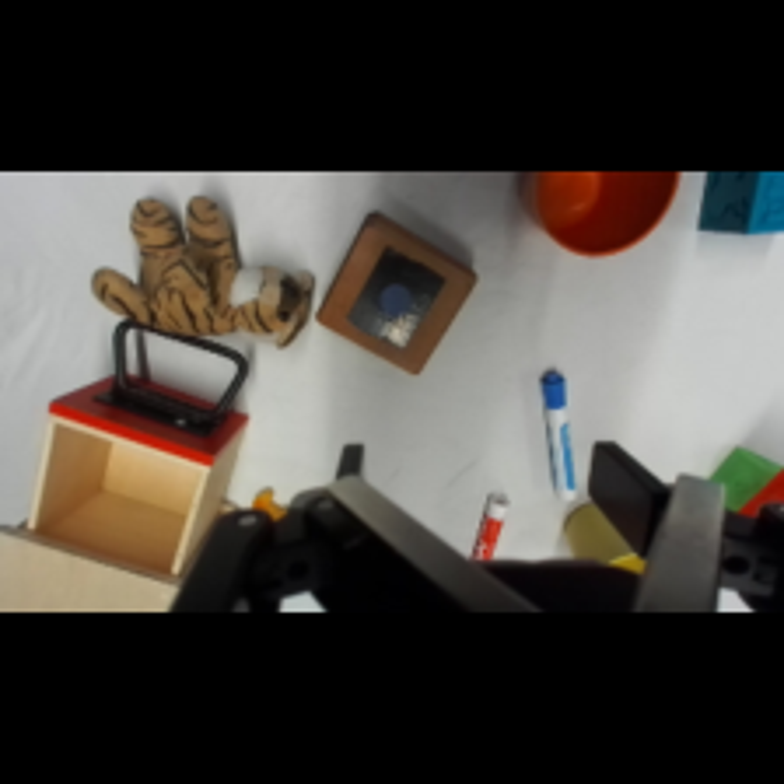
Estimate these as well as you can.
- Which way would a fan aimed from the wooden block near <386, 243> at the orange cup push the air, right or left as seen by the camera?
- right
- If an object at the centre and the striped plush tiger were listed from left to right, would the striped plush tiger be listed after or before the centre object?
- before
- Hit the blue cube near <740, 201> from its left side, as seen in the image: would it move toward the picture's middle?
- no
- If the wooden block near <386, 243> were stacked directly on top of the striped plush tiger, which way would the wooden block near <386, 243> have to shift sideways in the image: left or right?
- left
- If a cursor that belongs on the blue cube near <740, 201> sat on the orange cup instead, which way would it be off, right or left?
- left
